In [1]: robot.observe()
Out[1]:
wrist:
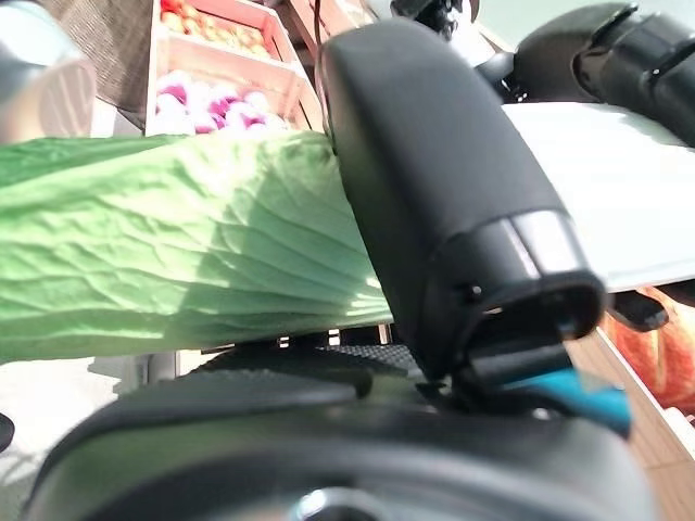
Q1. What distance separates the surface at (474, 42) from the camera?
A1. 8.1 inches

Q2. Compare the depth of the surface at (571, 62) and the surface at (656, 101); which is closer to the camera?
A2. The surface at (656, 101)

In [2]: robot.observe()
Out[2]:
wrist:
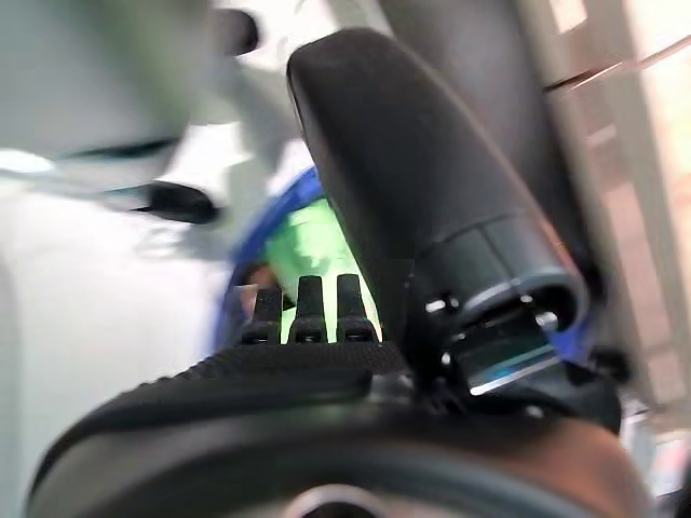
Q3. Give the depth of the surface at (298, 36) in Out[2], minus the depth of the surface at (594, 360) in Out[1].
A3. 10.3 inches

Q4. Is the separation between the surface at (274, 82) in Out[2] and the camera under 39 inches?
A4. Yes

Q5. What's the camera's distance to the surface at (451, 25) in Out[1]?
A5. 7.9 inches

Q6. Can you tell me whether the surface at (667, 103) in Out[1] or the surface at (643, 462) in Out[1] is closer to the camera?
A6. The surface at (667, 103) in Out[1]

